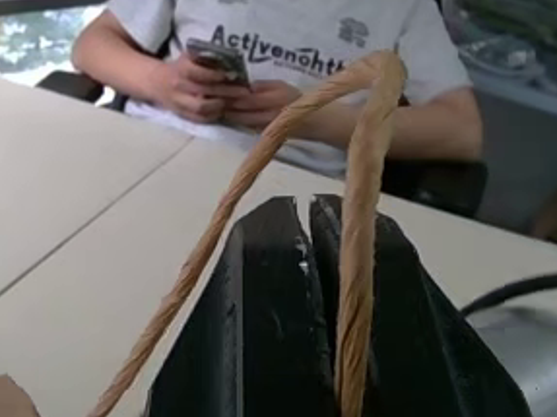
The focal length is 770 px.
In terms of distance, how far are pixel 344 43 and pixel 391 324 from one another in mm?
1009

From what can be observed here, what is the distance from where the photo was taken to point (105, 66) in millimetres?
1101

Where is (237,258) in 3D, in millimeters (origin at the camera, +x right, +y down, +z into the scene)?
(-4, 5, 78)

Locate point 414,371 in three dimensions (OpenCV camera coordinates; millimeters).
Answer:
(11, 13, 64)

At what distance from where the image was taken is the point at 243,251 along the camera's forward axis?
0.08 meters

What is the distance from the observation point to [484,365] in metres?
0.07

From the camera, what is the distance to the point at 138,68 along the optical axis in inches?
42.02

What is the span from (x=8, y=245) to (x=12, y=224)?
0.107ft

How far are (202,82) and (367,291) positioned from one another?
93.3 centimetres

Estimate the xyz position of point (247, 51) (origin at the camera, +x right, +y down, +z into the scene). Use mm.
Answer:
(-44, -216, 1047)

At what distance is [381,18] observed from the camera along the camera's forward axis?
1.05 m

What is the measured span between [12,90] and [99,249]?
1.116ft

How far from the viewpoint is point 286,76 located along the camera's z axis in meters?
1.05

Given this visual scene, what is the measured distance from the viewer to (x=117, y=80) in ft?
3.55

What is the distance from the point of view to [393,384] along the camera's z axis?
0.207 feet

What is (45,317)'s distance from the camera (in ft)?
1.41
